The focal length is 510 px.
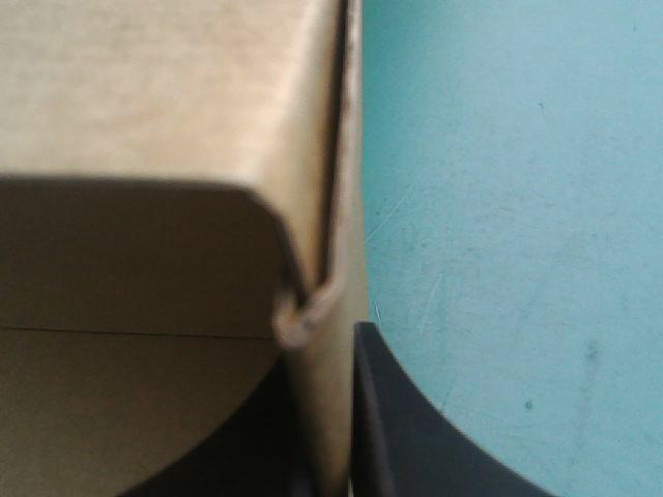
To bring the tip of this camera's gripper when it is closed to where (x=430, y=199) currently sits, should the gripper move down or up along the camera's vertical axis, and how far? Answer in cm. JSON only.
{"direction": "up", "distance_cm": 4.6}

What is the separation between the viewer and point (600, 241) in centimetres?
25.1

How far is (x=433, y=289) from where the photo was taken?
9.88 inches

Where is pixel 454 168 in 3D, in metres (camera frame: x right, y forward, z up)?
(0.069, 0.285, 0.031)

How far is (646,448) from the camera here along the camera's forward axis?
0.204 metres

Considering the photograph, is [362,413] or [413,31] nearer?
[362,413]

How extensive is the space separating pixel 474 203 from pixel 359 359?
191 millimetres

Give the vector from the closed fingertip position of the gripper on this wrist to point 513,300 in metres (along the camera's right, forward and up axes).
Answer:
(0.085, 0.120, -0.004)

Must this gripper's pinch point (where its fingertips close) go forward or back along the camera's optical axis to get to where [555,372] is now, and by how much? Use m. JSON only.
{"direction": "forward", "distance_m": 0.102}

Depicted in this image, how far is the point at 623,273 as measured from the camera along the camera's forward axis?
241 millimetres

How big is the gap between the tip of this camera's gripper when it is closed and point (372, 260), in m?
0.144

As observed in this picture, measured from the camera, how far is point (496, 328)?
23.7 cm

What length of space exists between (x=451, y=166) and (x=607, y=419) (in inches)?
5.62

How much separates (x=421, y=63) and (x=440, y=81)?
0.020 metres

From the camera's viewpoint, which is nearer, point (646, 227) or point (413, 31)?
point (646, 227)

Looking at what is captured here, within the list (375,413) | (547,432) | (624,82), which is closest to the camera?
(375,413)

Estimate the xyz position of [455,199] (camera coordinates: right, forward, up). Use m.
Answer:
(0.067, 0.275, 0.014)

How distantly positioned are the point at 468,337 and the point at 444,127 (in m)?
0.126

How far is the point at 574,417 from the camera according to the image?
0.214 meters

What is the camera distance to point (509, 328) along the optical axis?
23.6 cm

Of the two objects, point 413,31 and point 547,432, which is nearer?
point 547,432

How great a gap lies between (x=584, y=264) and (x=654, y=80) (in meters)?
0.128

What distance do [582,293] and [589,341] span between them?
2.3cm

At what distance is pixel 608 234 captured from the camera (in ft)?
0.827

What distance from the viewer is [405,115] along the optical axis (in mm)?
309

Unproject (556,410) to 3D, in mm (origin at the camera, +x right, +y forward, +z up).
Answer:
(95, 216, -78)

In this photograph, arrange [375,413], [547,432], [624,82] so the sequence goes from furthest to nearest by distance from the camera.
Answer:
[624,82], [547,432], [375,413]
